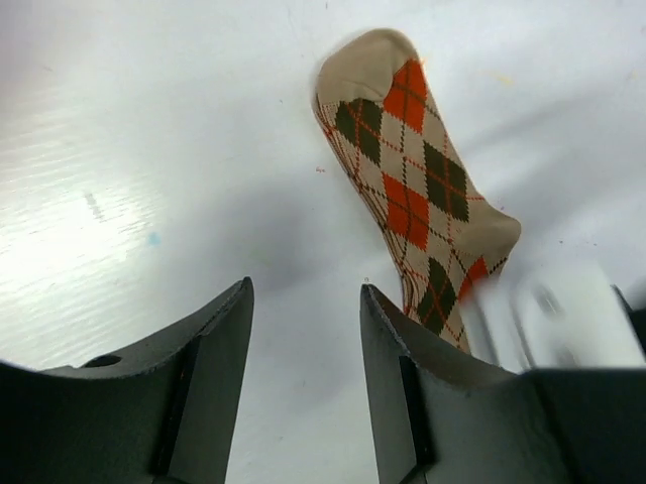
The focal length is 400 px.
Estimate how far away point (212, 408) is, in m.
0.097
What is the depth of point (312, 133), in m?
0.245
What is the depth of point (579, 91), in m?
0.325
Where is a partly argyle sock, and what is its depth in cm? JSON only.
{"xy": [447, 237], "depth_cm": 27.1}
